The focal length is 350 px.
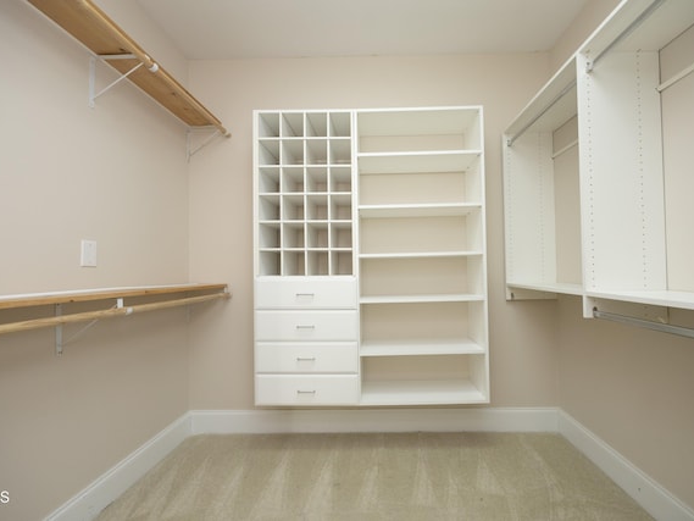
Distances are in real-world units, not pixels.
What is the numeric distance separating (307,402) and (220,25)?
2.33 metres

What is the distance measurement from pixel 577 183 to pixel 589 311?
0.95 m

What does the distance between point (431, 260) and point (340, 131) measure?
1.07 m

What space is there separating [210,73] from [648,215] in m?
2.74

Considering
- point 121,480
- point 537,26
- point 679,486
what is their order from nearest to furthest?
1. point 679,486
2. point 121,480
3. point 537,26

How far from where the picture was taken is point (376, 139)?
2.46 meters

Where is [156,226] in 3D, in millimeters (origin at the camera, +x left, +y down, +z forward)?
(1140, -205, 2139)

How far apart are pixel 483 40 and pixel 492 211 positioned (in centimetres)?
112

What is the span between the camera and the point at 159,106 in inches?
84.3

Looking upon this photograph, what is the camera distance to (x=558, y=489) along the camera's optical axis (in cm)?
168

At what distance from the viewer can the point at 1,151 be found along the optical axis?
1.27m

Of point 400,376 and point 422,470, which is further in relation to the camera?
point 400,376

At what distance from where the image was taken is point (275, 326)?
2.08 metres

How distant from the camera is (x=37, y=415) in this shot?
1.38 metres

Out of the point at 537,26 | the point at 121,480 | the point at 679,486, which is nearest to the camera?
the point at 679,486

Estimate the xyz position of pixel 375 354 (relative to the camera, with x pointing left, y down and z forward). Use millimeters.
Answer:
(-168, 553, 2046)

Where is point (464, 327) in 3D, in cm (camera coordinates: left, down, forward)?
(-81, 46, 238)

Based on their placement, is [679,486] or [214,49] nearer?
[679,486]

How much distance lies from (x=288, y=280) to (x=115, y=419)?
3.59 feet

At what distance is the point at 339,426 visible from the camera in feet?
7.73

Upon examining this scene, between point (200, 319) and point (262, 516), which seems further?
point (200, 319)

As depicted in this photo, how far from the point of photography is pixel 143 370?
6.52 ft

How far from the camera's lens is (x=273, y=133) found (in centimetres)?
239
